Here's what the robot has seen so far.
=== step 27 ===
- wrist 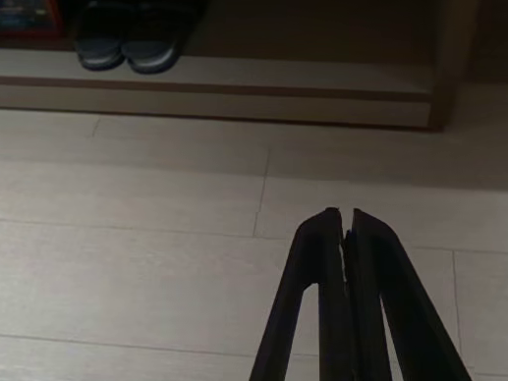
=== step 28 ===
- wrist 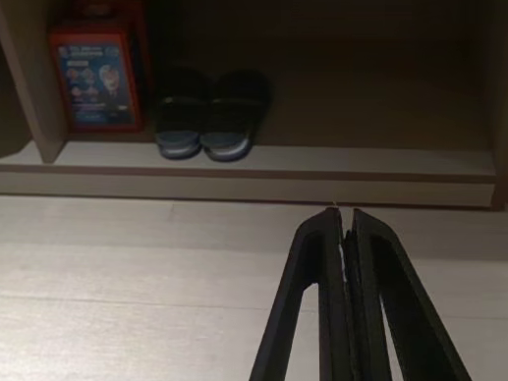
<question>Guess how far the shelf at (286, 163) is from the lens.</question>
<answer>About 1142 millimeters.</answer>
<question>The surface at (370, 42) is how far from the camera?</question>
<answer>About 1453 millimeters.</answer>
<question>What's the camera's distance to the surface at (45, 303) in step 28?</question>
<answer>About 1008 millimeters.</answer>
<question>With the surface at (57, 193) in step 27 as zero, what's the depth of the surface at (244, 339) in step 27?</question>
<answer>About -201 millimeters.</answer>
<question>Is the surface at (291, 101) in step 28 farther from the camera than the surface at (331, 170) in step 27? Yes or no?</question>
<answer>Yes.</answer>
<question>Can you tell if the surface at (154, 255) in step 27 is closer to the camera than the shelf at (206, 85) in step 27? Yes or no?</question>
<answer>Yes.</answer>
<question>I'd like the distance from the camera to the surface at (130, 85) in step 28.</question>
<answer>About 1179 millimeters.</answer>
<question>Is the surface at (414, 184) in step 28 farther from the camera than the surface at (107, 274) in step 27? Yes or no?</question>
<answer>Yes.</answer>
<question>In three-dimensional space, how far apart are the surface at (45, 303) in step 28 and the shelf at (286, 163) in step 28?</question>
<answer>About 466 millimeters.</answer>
